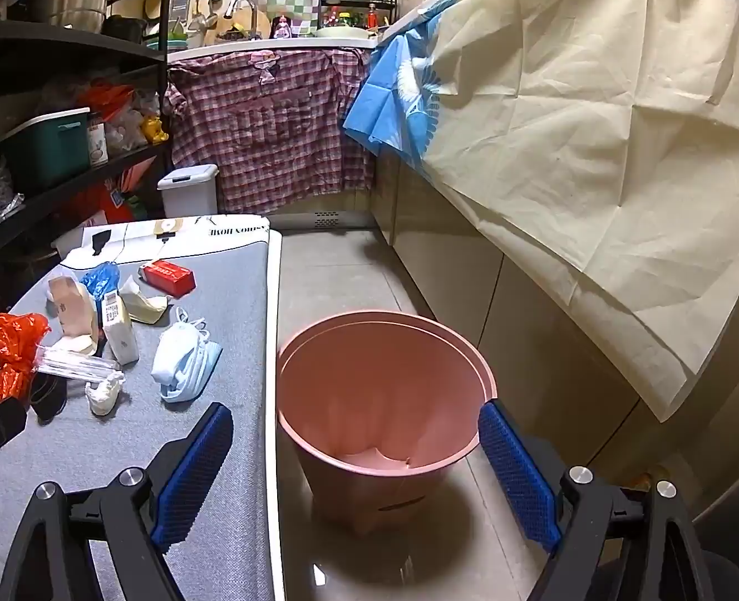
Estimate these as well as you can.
The range from the camera to the spot at <369, 53> is 105.9 cm.
Looking through the camera, the spot at <300, 425> is about 44.5 cm away.
The Euclidean distance from the spot at <278, 84> to the spot at <369, 53> measures 36.3 cm.
From the lens, the spot at <526, 348> is about 43.5 cm away.
Measured from the camera, the spot at <358, 258> sits behind the spot at <392, 598> by 91.1 cm.
Seen from the camera, of the spot at <417, 214> and the spot at <278, 84> the further one is the spot at <278, 84>.
